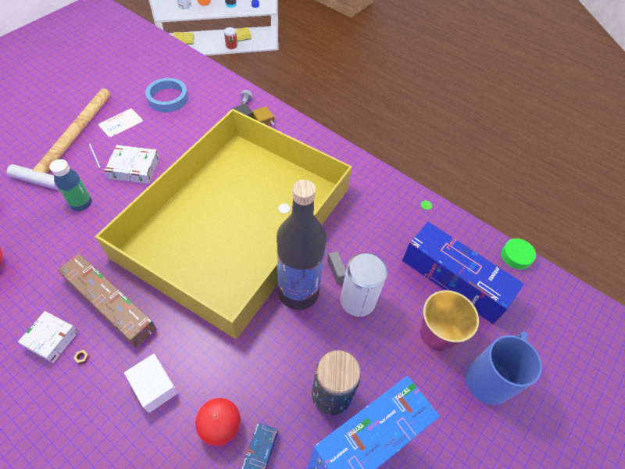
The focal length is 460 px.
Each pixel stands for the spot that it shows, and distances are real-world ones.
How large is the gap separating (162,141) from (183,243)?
0.941 feet

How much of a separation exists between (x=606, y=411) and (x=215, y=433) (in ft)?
2.08

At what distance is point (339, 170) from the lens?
3.149 ft

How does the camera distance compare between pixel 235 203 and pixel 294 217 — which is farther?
pixel 235 203

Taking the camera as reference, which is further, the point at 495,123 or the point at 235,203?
the point at 495,123

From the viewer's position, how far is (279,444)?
2.341 ft

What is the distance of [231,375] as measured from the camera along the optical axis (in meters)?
0.77

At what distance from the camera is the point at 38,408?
0.72m

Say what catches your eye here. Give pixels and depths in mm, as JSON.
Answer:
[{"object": "box", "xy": [108, 300], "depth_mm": 791}, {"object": "mug", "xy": [508, 364], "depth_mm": 774}, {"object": "cup", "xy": [448, 320], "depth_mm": 833}]

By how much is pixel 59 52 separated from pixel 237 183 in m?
0.66

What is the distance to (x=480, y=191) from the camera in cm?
220.2

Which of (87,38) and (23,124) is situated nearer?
(23,124)

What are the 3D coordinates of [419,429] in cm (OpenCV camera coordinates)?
(12.6, 23.1, 54.8)

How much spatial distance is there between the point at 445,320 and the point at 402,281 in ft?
0.34

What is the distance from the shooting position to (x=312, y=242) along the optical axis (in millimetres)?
675

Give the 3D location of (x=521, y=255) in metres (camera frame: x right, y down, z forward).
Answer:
(0.408, 0.040, 0.903)

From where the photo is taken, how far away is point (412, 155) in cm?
231.0

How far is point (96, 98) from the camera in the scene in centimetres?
108.1
